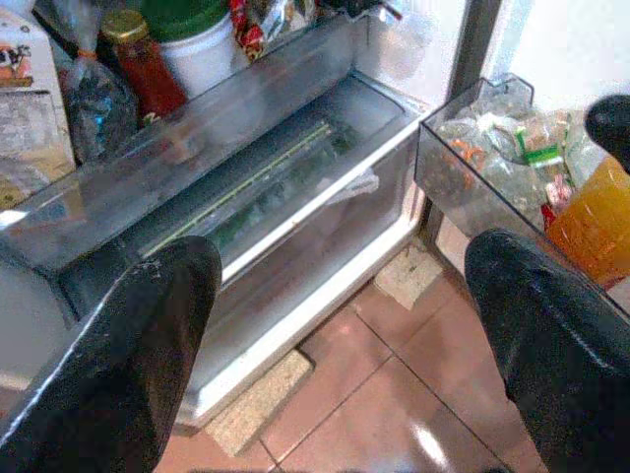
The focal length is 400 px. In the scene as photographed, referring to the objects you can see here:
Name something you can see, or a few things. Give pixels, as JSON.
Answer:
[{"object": "clear crisper drawer", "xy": [284, 187]}]

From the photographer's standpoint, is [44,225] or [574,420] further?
[44,225]

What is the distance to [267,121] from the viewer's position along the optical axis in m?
0.497

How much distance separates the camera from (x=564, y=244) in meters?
0.288

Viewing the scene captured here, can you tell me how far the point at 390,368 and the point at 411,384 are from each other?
0.047 metres

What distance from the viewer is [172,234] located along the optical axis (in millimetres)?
456

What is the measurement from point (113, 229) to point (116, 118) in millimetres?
132

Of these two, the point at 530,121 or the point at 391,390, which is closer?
the point at 530,121

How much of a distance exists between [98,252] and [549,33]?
19.08 inches

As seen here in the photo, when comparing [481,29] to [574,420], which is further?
[481,29]

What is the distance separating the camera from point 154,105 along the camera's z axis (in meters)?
0.392

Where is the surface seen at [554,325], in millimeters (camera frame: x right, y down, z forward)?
(39, 15, 65)

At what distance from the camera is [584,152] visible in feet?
1.069

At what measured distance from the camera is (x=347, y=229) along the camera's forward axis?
0.592 meters

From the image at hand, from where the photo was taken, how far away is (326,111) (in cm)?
52.4

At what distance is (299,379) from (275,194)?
1.226ft

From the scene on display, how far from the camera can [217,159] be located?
0.480m

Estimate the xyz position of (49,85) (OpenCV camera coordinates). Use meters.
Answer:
(-0.207, -0.117, 0.313)
